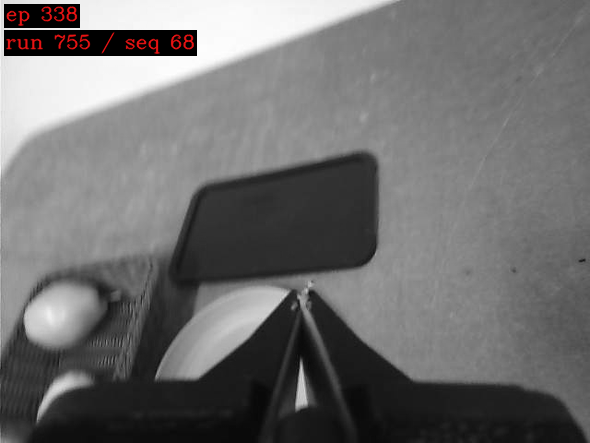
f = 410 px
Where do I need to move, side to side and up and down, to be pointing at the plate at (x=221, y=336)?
0.086m left, then 0.204m down
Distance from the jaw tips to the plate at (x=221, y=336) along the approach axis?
0.265m
